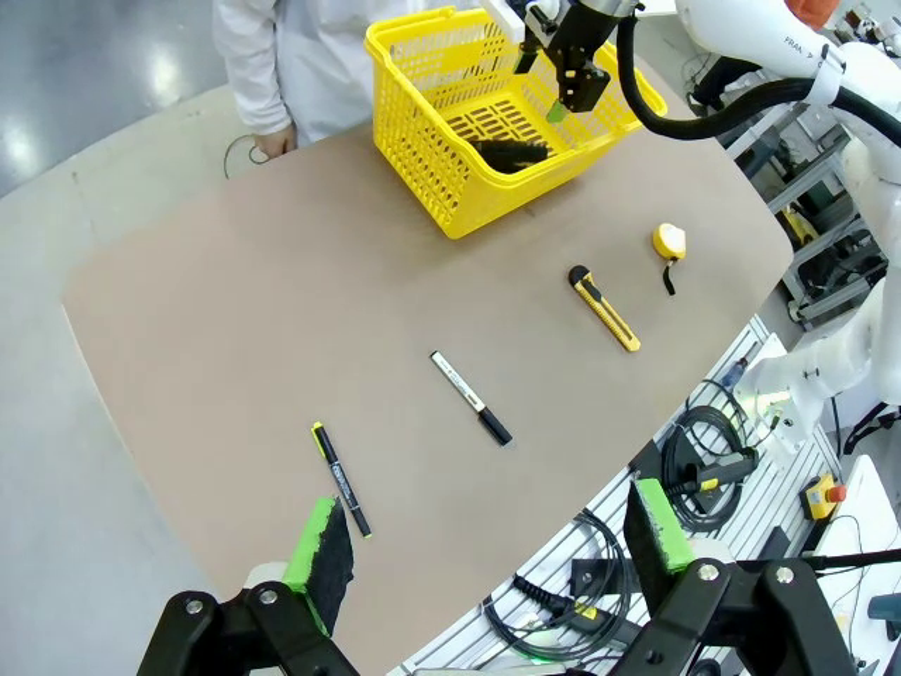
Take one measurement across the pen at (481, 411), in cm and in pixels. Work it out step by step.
Real span ~ 13.7 cm
Endpoints: (433, 353), (508, 443)
Apparent span = sqrt((508 - 433)**2 + (443 - 353)**2) = 117 px
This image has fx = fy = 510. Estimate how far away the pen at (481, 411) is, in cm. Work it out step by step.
Depth = focal length * real span / apparent span = 510 * 13.7 / 117 = 59.7 cm
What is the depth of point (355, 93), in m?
0.730
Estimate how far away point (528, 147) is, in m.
0.676
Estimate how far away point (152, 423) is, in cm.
48.3
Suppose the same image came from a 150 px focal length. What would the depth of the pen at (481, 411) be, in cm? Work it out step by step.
Depth = focal length * real span / apparent span = 150 * 13.7 / 117 = 17.6 cm
